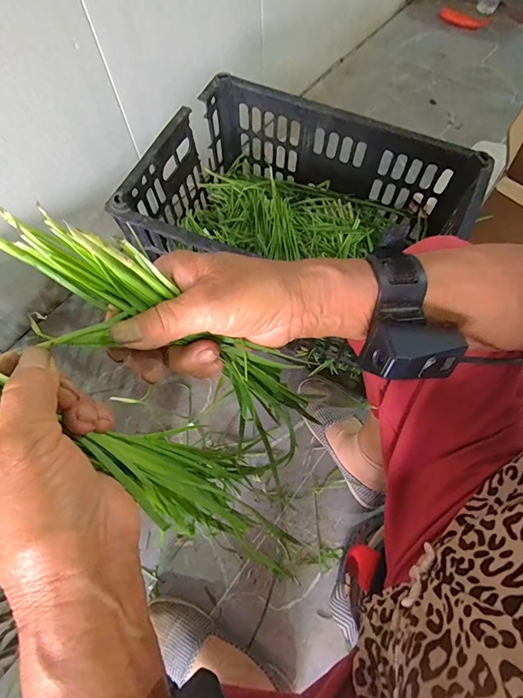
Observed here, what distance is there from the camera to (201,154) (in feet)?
2.34

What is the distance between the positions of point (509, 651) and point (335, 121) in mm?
688

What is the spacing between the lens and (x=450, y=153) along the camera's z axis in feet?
1.94

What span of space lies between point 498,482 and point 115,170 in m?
0.78

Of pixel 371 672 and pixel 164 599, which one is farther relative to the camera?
pixel 164 599

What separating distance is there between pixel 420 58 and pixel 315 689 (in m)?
1.52

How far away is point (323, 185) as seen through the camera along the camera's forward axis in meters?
0.75

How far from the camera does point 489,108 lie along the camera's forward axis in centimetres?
106.2

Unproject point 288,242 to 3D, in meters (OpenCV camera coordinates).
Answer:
(0.048, -0.187, 0.677)

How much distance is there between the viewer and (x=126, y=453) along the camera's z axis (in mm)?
224

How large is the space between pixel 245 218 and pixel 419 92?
81.1 centimetres

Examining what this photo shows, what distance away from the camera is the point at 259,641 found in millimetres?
563

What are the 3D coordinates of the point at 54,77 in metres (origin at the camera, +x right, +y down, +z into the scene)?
(-0.304, -0.398, 0.571)

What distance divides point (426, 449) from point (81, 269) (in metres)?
0.35

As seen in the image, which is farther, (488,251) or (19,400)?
(488,251)

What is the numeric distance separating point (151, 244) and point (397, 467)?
47.6cm

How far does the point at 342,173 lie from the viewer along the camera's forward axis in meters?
0.71

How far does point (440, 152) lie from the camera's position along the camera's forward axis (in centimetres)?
59.6

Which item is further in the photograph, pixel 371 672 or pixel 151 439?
pixel 371 672

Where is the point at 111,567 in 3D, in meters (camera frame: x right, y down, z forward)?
(-0.065, 0.095, 0.173)

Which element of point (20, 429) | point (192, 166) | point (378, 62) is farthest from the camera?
point (378, 62)

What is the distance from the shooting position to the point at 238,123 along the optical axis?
0.73m

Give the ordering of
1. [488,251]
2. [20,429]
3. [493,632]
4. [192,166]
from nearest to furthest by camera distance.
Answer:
[20,429], [493,632], [488,251], [192,166]
